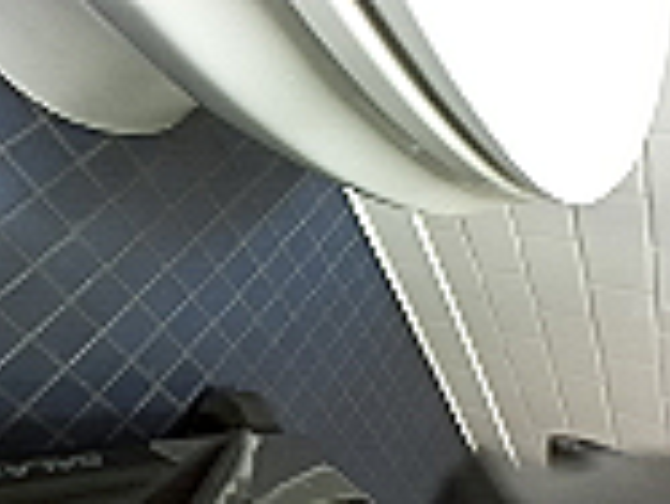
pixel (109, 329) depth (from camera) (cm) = 54.1
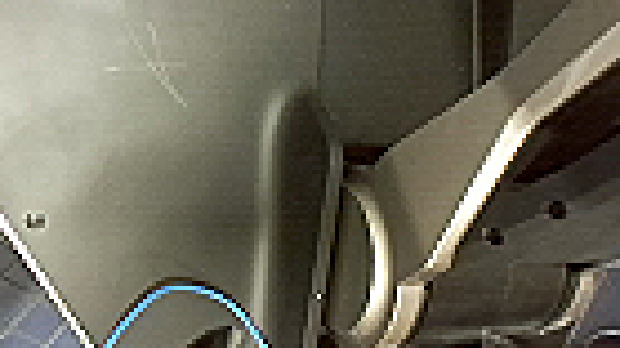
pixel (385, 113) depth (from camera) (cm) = 36.0
